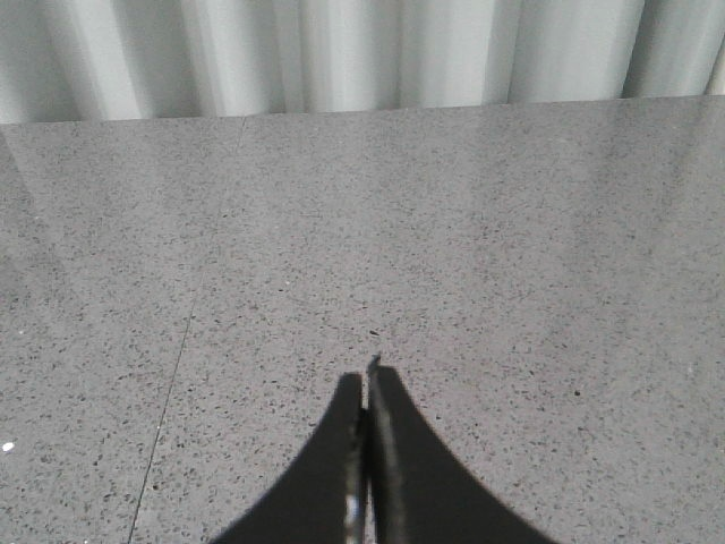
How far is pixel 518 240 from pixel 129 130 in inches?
17.11

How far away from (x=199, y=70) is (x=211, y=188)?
0.196 m

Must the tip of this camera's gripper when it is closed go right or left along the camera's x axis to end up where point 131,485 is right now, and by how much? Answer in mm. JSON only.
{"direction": "left", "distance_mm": 118}

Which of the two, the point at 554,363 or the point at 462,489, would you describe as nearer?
the point at 462,489

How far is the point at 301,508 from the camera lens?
0.224 ft

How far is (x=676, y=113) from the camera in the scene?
0.629 m

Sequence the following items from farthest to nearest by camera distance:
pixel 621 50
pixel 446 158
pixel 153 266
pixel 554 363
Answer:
pixel 621 50 > pixel 446 158 > pixel 153 266 > pixel 554 363

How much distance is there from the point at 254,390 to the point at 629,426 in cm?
21.2

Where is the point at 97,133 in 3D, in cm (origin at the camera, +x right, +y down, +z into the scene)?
(-28.4, -13.7, 61.3)

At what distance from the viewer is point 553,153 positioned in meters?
0.560

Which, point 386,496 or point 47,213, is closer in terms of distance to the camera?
point 386,496

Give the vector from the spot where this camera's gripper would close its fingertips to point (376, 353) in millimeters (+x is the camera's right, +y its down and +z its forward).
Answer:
(8, 28, 238)

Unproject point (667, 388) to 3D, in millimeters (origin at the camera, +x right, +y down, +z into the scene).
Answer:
(181, 76, 330)

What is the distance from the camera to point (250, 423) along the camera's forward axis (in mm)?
314

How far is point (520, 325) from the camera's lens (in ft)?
1.218

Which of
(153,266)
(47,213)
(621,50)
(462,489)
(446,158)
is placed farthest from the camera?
(621,50)

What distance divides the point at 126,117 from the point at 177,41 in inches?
4.07

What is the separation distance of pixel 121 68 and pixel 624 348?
552 mm

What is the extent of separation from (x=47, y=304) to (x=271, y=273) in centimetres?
15.6

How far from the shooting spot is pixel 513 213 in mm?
476

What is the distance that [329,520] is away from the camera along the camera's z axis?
0.065 m

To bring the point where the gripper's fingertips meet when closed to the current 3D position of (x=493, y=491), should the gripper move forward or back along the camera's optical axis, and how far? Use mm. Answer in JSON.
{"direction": "forward", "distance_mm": 164}

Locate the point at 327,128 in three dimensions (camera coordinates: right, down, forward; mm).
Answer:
(-34, -143, 615)

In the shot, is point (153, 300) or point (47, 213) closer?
point (153, 300)

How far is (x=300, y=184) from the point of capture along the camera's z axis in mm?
521

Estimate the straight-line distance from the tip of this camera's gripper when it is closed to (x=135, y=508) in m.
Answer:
0.216

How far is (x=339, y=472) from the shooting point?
7.7 centimetres
